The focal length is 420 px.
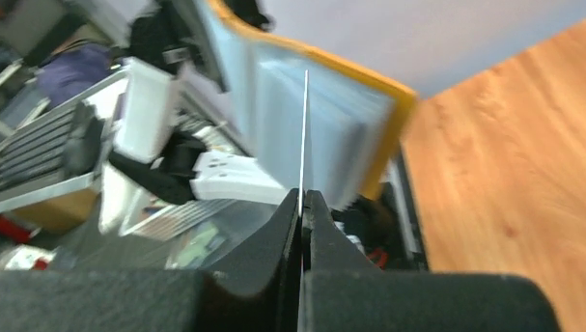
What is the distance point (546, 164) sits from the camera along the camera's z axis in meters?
0.55

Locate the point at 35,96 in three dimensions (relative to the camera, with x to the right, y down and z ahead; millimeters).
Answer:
(-2473, -671, 4135)

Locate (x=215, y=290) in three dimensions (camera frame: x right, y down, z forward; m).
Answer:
(-0.007, 0.012, 0.041)

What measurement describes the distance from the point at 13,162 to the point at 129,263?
2.27 meters

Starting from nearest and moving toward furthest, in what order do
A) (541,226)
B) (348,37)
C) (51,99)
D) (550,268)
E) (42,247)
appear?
(550,268), (541,226), (348,37), (51,99), (42,247)

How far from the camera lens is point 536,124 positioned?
23.54 inches

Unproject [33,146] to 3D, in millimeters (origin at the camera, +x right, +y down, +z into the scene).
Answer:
(-464, -37, 776)

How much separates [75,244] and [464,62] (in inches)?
150.72

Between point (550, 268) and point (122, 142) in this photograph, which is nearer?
point (550, 268)

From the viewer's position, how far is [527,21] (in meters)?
0.71

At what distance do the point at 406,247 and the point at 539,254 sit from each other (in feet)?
0.59

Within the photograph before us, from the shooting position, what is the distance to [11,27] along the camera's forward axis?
0.71 m

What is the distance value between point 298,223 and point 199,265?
2.733ft

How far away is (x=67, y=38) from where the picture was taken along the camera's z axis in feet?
2.12

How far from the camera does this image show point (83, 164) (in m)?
0.62

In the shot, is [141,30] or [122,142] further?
[122,142]

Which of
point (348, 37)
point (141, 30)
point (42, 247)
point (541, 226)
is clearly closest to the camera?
point (141, 30)

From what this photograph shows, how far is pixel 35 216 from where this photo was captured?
4.18m

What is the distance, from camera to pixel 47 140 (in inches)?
28.91

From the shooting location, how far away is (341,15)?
0.73m

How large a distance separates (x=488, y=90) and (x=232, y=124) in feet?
1.67

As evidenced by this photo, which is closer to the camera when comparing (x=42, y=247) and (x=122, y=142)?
(x=122, y=142)

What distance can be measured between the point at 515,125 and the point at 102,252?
3.33 metres
